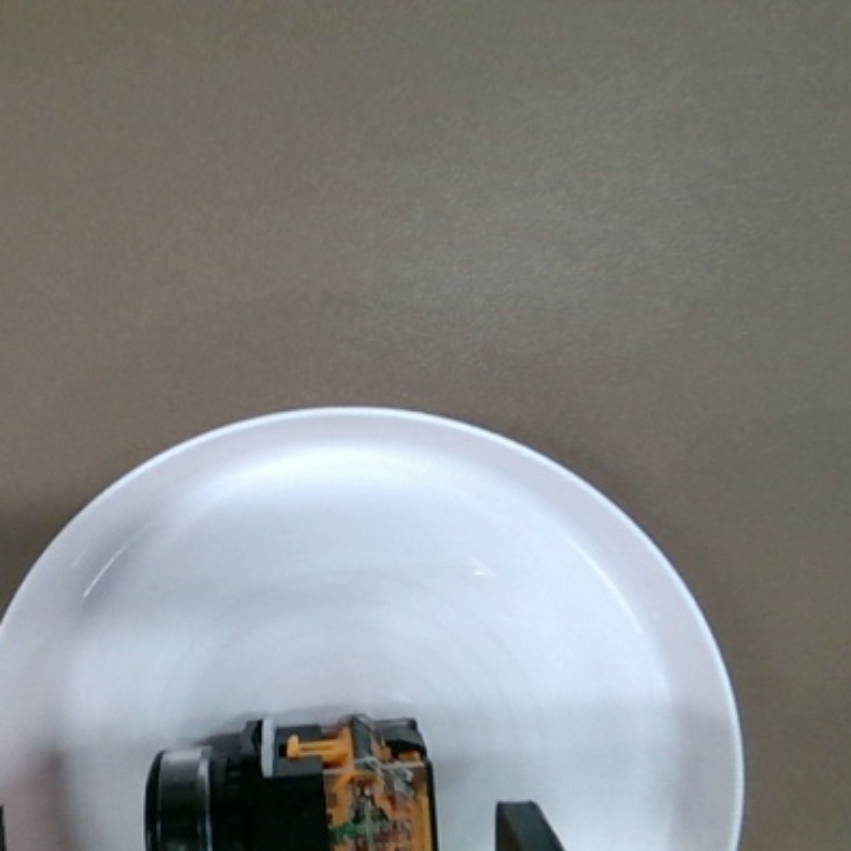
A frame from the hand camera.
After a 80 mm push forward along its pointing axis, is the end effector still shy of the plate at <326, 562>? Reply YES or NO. NO.
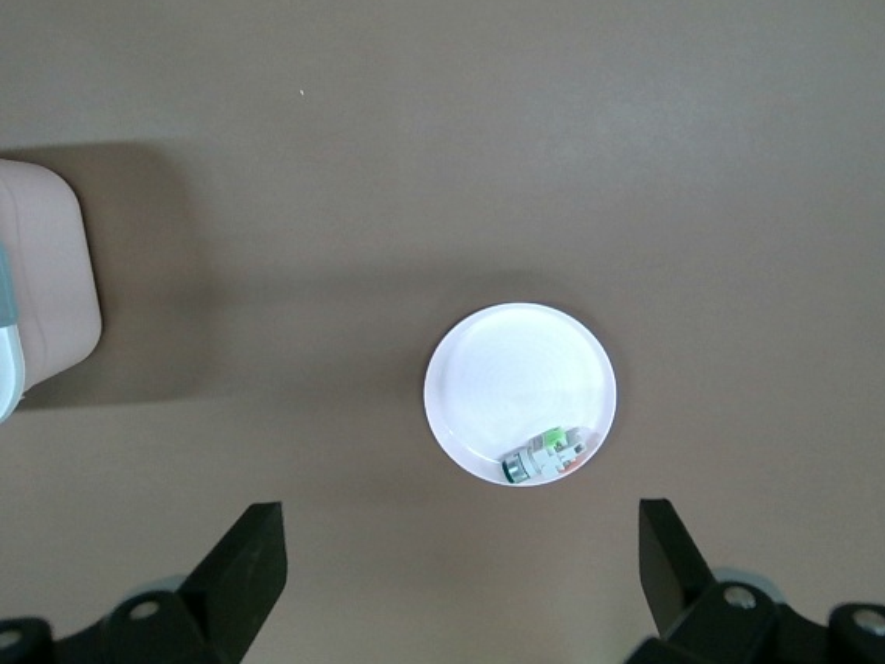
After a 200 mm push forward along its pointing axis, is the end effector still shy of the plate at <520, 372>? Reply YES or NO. YES.
